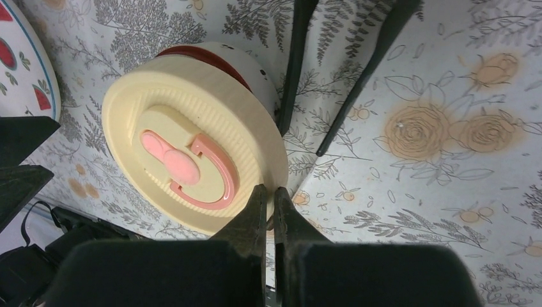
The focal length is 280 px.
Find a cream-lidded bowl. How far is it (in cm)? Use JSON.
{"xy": [194, 140], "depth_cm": 14.5}
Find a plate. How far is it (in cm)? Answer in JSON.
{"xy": [29, 86], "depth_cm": 35.9}
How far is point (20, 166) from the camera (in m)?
0.169
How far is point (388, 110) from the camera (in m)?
0.193
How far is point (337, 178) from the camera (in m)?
0.236
